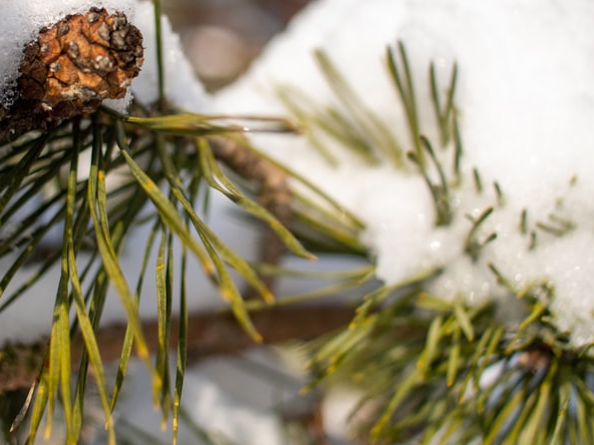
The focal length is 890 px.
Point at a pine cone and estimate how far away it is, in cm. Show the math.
Location: (80, 63)
Opposite edges: (22, 100), (137, 28)
Size in pixels = sqrt((137 - 22)**2 + (100 - 28)**2) = 136 px
Real size ~ 3.2 cm
Depth = focal length * real size / size in pixels = 890 * 3.2 / 136 = 20.9 cm
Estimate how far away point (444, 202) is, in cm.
27.3
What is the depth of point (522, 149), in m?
0.279
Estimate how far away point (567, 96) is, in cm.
28.4
